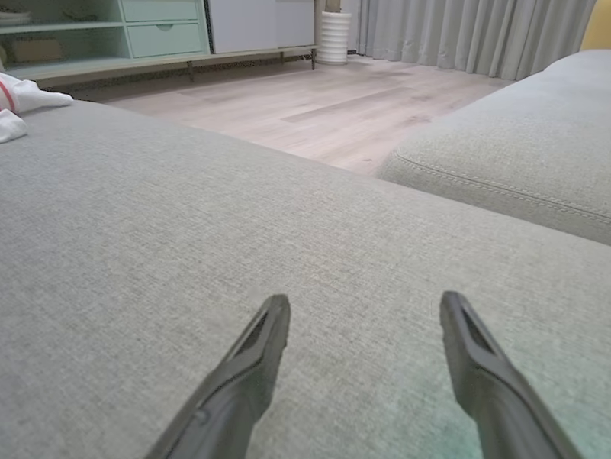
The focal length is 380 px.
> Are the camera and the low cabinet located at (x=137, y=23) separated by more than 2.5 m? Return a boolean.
false
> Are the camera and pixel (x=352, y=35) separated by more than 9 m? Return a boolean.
false
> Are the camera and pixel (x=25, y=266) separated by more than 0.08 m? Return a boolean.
true
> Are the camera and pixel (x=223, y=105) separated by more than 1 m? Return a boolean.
true
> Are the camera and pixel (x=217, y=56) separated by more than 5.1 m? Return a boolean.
false
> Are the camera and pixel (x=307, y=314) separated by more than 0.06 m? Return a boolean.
true
